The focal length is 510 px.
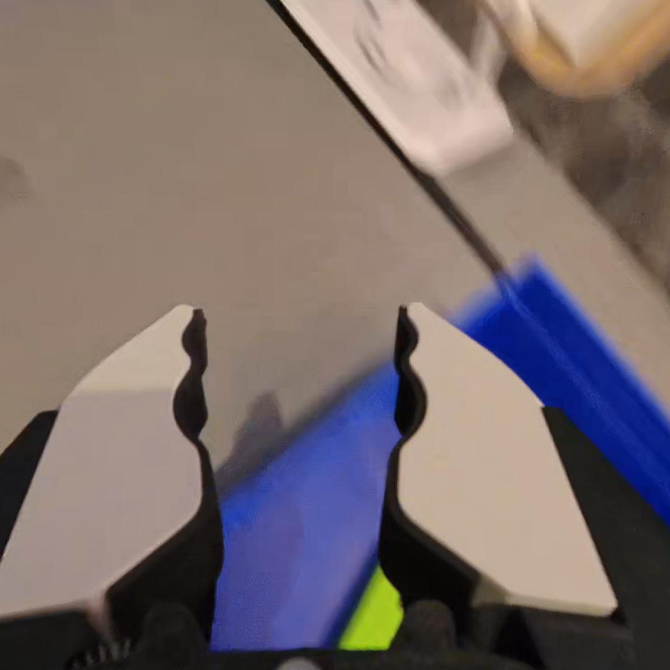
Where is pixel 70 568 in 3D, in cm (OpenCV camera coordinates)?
(-3.5, 3.0, 6.3)

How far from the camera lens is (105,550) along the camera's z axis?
0.07 metres

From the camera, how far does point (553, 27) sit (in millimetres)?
329

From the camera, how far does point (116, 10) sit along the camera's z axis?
38.3 centimetres

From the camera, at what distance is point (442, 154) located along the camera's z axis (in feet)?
1.53

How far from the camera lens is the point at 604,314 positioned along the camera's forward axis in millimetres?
471

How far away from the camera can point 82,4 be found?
372 mm

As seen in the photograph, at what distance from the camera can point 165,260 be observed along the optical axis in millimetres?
314

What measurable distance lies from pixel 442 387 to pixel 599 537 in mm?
37

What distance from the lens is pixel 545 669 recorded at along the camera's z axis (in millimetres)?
57

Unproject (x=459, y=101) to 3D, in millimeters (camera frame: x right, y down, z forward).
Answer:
(120, -230, 508)

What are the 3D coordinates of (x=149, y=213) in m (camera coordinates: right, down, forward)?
(-0.122, -0.079, 0.323)

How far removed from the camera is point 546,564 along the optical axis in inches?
2.67
